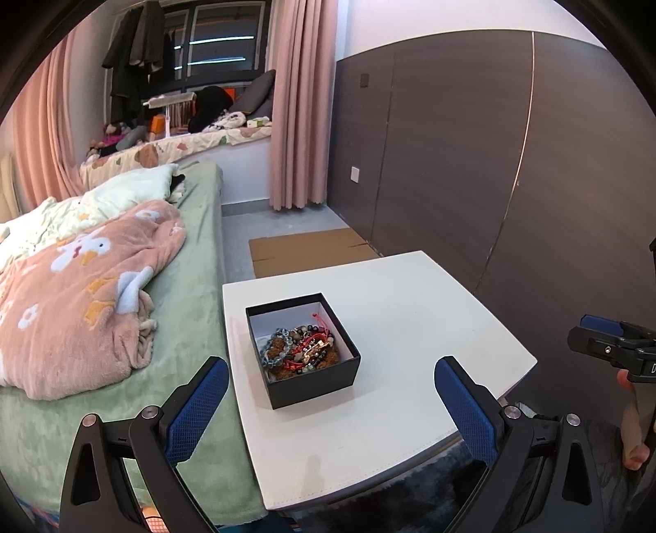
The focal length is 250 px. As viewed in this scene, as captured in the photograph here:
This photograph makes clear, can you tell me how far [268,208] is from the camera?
184.1 centimetres

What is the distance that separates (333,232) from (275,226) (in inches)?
15.57

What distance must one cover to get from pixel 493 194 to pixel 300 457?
33.75 inches

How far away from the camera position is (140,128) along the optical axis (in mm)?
1415

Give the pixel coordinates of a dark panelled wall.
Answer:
[513,164]

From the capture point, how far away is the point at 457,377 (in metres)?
0.086

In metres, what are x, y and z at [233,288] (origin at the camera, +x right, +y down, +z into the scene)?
(-0.169, 0.006, 0.424)

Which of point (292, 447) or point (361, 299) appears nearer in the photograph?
point (292, 447)

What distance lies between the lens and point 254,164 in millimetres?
1601

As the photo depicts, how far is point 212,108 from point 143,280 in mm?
1864

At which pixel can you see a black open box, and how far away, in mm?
[304, 349], 297 mm

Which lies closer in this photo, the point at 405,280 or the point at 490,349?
the point at 490,349

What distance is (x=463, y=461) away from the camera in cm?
53.2

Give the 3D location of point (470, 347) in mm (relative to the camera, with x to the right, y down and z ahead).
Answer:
(220, 98, 346)

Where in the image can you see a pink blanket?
(82, 295)

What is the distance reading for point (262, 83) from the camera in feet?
4.692

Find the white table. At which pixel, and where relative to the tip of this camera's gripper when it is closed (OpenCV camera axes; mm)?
[410, 328], offset (126, 33, 247)

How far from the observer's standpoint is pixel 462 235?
0.830 meters

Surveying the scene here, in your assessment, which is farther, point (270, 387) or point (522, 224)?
point (522, 224)

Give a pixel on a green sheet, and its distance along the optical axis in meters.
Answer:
(193, 287), 0.423 meters

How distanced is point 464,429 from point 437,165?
1.017 metres

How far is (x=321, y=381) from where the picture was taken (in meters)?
0.258
